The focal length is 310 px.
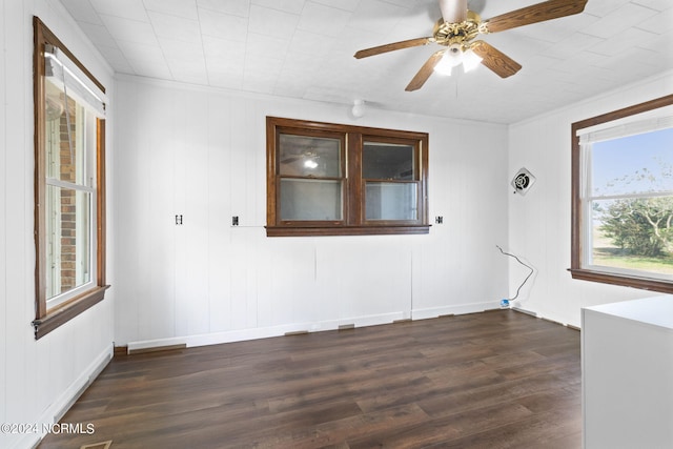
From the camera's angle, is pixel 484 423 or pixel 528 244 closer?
pixel 484 423

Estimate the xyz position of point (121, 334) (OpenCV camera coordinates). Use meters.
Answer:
(-2.02, 1.04, 2.94)

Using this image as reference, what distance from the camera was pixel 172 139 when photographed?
122 inches

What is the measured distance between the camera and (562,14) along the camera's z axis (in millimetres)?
1704

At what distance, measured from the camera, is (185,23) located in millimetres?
2162

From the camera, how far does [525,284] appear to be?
4.30 metres

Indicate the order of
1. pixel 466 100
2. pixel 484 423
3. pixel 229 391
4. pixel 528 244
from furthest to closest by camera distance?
pixel 528 244
pixel 466 100
pixel 229 391
pixel 484 423

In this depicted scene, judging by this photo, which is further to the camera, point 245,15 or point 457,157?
point 457,157

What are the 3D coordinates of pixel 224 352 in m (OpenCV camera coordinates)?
(-1.07, 1.22, 2.98)

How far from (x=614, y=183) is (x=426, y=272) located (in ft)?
7.32

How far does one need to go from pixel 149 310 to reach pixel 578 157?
194 inches

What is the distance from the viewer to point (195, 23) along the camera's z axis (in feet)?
7.10

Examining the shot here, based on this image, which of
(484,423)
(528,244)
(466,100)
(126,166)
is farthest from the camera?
(528,244)

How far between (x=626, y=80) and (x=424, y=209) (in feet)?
7.59

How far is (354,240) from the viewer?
374cm

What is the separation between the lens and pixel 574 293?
12.1 ft

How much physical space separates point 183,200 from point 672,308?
11.3 ft

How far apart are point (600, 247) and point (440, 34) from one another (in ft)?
10.3

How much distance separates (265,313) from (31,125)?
2.43 m

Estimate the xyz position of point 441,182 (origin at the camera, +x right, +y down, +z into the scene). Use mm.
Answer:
(1394, -561, 4164)

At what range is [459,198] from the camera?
14.0 feet

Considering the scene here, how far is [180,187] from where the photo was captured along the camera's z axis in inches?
122
